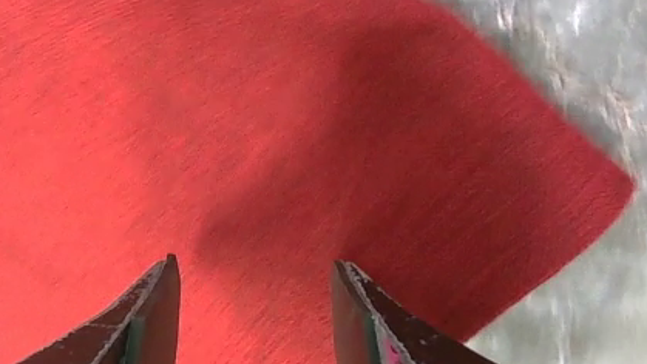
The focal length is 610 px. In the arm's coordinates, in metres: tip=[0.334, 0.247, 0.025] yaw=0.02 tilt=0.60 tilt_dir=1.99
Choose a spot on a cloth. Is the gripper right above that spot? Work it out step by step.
Cloth: pixel (3, 53)
Spot straight below the gripper: (267, 257)
Gap right in the image ≈ -0.071 m
Gap up in the image ≈ 0.052 m
Image right, in the arm's axes = (cos(yaw), sin(yaw)) = (cos(0.02), sin(0.02)) = (1.000, 0.020)
Image up, in the arm's axes = (-sin(yaw), cos(yaw)) = (-0.020, 1.000)
Move = gap right * image right + gap up * image up = -0.071 * (1.000, 0.020) + 0.052 * (-0.020, 1.000) = (-0.072, 0.051) m
New position = tip + move = (0.334, 0.247) + (-0.072, 0.051) = (0.262, 0.298) m
Distance to move = sqrt((-0.072)^2 + 0.051^2) = 0.088 m
Lined up (within 0.02 m)? 0.088 >= 0.02, so no
